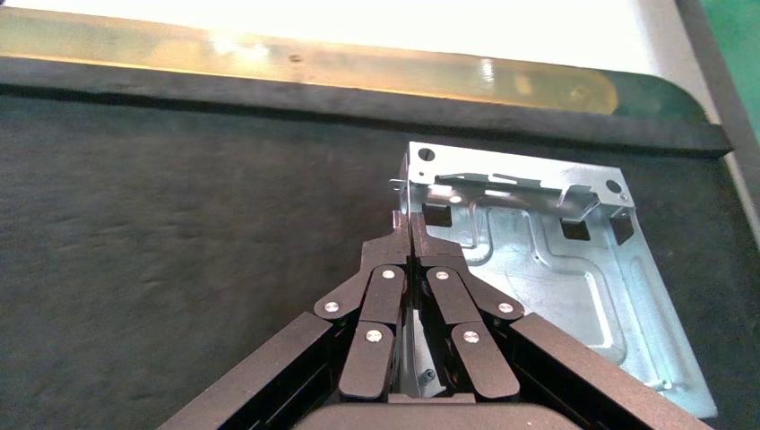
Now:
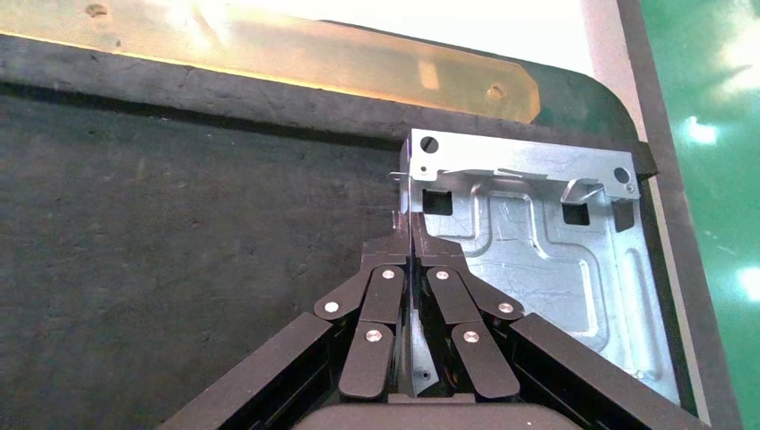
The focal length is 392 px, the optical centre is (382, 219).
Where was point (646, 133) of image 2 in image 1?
[719, 116]
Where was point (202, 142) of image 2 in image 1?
[370, 138]
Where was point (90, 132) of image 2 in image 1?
[300, 133]
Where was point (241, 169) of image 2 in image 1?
[398, 155]
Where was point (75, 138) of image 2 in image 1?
[292, 137]
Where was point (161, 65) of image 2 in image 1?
[341, 88]
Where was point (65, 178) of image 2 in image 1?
[289, 162]
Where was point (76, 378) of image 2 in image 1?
[310, 286]
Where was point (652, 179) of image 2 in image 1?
[729, 156]
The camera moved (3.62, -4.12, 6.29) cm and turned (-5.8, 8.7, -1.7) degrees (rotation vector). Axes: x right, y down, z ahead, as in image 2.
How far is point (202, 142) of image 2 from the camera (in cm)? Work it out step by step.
In image 1: (370, 138)
Lens distortion: small
Without the rotation = (370, 138) rotated by (5.8, -8.7, 1.7) degrees = (312, 93)
Shift in x = 312 - 202 = 110 px
Pixels from centre = 312 - 382 = -70 px
Depth = (focal length * move right - pixels from centre * move ahead) / shift = (392 * 3.62 - (-70) * 6.29) / 110 = (1419.04 - (-440.3)) / 110 = 1859.34 / 110 = 16.9 cm
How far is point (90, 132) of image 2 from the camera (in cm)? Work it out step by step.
In image 1: (300, 133)
Lens distortion: small
Without the rotation = (300, 133) rotated by (5.8, -8.7, 1.7) degrees = (235, 82)
Shift in x = 235 - 90 = 145 px
Pixels from centre = 235 - 382 = -147 px
Depth = (focal length * move right - pixels from centre * move ahead) / shift = (392 * 3.62 - (-147) * 6.29) / 145 = (1419.04 - (-924.63)) / 145 = 2343.67 / 145 = 16.2 cm
